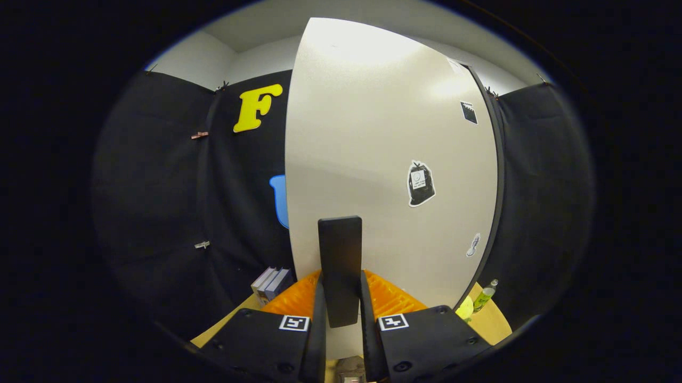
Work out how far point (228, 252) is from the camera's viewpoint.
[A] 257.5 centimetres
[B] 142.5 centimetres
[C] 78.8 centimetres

[C]

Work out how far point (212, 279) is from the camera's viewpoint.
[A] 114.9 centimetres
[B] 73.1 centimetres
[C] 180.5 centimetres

[B]

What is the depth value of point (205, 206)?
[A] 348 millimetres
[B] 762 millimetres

[B]

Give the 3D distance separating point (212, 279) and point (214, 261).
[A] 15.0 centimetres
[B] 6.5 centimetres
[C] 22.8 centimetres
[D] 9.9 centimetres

[A]

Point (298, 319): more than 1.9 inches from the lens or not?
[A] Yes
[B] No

[A]

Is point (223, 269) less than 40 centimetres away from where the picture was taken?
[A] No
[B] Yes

[A]

